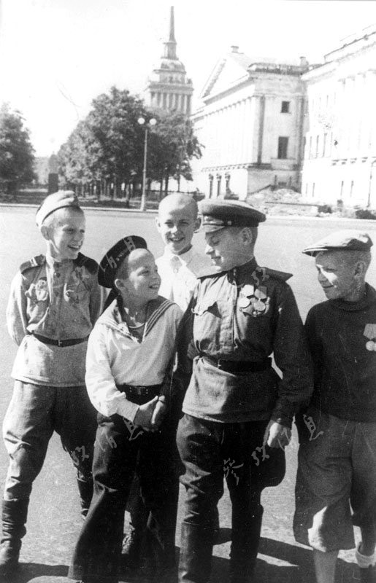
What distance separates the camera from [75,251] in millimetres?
2678

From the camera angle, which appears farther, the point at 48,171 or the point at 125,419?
the point at 48,171

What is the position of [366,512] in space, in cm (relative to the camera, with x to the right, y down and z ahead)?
(68, 85, 240)

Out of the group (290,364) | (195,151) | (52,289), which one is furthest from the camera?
(195,151)

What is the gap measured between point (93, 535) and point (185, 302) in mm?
1017

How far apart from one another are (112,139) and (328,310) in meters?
2.18

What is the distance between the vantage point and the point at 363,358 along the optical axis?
7.71 feet

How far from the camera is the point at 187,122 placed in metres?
3.70

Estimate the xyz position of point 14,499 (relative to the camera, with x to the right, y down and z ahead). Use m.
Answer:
(-0.69, 0.83, 2.50)

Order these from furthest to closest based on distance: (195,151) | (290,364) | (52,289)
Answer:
(195,151)
(52,289)
(290,364)

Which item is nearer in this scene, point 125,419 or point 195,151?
point 125,419

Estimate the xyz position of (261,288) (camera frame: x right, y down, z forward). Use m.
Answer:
(0.28, -0.01, 2.36)

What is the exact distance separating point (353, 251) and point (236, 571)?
129 centimetres

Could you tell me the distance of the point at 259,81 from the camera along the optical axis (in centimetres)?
297

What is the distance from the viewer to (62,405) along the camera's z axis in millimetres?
2627

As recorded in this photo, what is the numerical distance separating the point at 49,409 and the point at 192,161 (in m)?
1.75

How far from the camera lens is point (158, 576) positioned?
2.39 m

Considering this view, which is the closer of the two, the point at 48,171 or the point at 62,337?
the point at 62,337

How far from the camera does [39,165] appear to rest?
3.67 m

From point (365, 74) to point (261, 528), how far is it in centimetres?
215

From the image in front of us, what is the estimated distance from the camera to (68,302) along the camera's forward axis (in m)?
2.68

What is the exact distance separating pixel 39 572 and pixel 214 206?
156 cm

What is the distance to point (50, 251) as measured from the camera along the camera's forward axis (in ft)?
8.91
